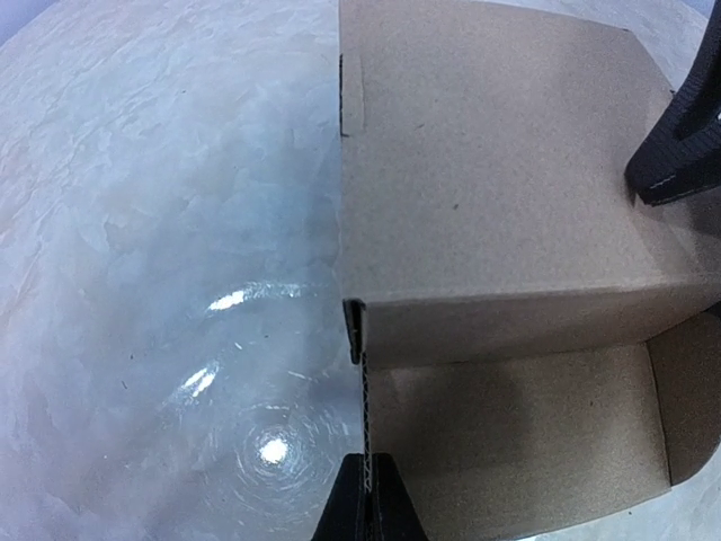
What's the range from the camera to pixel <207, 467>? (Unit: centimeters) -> 10.6 cm
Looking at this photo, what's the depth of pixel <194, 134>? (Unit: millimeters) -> 161 mm
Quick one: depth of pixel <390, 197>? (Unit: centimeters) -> 7.2 cm
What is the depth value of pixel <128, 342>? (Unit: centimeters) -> 12.2 cm
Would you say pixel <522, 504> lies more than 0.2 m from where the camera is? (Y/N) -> N
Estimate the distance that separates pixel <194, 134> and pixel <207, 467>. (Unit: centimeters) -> 13.6 cm
